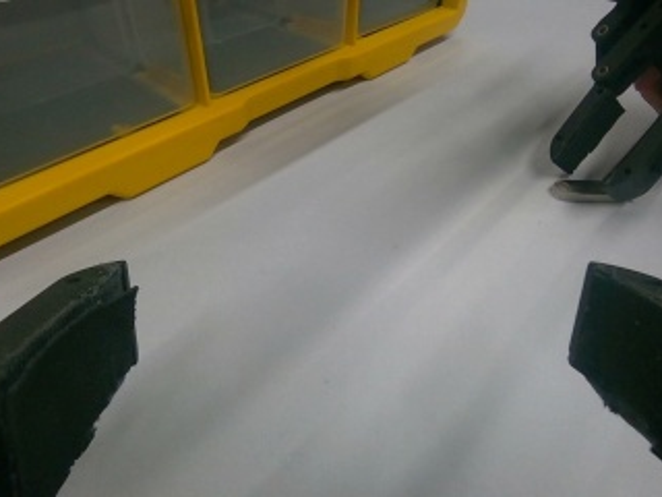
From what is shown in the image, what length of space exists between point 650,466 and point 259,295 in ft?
0.468

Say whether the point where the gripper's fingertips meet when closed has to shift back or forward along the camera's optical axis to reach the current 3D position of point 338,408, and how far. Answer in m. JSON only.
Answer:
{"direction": "forward", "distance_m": 0.037}

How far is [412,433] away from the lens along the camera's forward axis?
5.73 inches

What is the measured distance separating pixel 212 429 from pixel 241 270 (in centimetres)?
6.9

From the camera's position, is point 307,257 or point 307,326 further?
point 307,257

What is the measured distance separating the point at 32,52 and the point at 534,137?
0.261 metres

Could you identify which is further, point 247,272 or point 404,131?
point 404,131

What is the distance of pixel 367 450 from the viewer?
0.463 feet

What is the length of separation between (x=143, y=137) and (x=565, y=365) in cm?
20.5

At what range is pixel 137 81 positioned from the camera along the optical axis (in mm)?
203

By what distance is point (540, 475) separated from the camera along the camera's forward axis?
0.453 feet

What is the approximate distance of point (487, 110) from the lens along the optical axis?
29.8 cm

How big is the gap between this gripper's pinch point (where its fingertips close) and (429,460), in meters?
0.069

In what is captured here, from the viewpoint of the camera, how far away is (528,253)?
8.09 inches

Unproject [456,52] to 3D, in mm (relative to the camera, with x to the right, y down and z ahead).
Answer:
(100, -157, 363)

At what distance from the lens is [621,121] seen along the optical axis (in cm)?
29.3

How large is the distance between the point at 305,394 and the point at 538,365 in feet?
0.280

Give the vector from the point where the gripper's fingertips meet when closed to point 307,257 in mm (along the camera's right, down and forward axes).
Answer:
(-16, -3, 85)

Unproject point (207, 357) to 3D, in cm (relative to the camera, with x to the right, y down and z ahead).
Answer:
(-4.5, 4.0, 16.1)

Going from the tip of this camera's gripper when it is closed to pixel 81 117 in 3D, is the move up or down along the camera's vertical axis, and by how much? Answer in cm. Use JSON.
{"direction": "up", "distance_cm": 6.5}

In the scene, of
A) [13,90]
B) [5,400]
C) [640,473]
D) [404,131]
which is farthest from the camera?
[404,131]

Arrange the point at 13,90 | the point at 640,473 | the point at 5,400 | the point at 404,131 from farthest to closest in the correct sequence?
the point at 404,131, the point at 13,90, the point at 640,473, the point at 5,400

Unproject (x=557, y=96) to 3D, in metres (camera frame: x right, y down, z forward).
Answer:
(0.156, -0.105, 0.315)

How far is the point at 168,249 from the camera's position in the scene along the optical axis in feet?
0.650

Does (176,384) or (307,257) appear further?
(307,257)

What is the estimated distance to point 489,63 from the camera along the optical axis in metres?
0.352

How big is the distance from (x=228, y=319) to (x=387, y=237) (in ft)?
0.271
